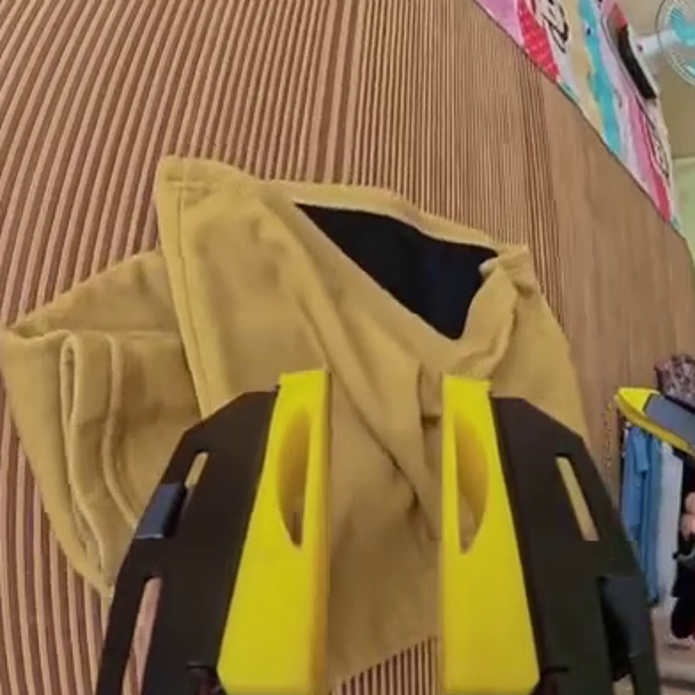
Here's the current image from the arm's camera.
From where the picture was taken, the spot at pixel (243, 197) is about 10.5 inches away.
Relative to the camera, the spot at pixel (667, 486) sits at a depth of 23.9 inches.
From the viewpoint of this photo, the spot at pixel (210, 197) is 10.1 inches away.
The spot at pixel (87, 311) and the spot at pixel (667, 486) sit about 28.8 inches from each other.
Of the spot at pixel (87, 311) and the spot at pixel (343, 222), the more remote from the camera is the spot at pixel (343, 222).
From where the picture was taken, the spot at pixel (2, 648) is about 6.5 inches away.
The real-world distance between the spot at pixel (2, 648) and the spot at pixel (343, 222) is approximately 11.7 inches.
